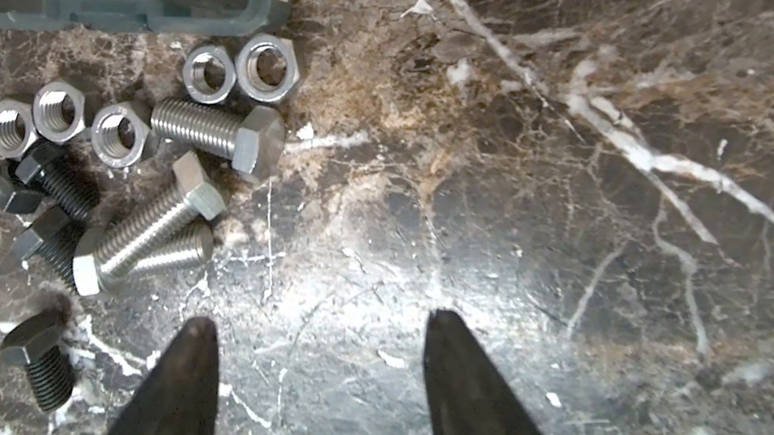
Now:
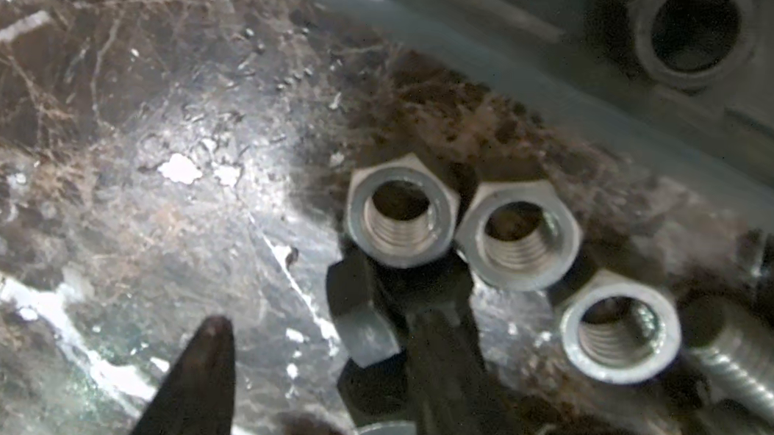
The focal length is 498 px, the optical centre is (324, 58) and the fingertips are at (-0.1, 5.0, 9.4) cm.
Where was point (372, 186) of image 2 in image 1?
out of view
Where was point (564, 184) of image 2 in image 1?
[96, 81]
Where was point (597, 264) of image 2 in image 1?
[97, 110]
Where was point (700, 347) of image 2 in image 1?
[151, 124]
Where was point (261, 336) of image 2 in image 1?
[3, 250]
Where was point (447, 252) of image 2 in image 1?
[37, 138]
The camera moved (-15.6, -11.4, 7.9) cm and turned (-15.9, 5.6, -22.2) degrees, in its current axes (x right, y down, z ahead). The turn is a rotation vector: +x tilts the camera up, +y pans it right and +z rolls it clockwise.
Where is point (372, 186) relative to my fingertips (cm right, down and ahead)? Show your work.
Match in image 1: out of view, so can't triangulate
Depth ≈ 10.7 cm
Right of the camera ≈ 1.0 cm
Down from the camera ≈ 2.6 cm
From the fingertips = (right, down, depth) - fingertips = (1.0, 2.6, 10.7) - (-0.1, 5.0, 9.4) = (1.1, -2.4, 1.3) cm
Would closing now pinch that exact spot? no
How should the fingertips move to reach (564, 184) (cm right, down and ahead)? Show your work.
Match in image 1: (96, 81)
Lens distortion: small
Without the rotation = (96, 81) rotated by (15.9, -5.6, 22.2) degrees = (58, -168)
Parallax in x = 58 - 564 = -506 px
Pixels from centre = 58 - 324 = -266 px
Depth = (focal length * move right - pixels from centre * move ahead) / parallax = (498 * (-15.6) - (-266) * 7.9) / (-506) = (-7768.8 - (-2101.4)) / (-506) = -5667.4 / (-506) = 11.2 cm
Right of the camera = (x - centre x) * depth / focal length = (564 - 324) * 11.2 / 498 = 5.4 cm
Down from the camera = (y - centre y) * depth / focal length = (184 - 58) * 11.2 / 498 = 2.8 cm
From the fingertips = (right, down, depth) - fingertips = (5.4, 2.8, 11.2) - (-0.1, 5.0, 9.4) = (5.5, -2.2, 1.8) cm
Would closing now pinch that exact spot? no
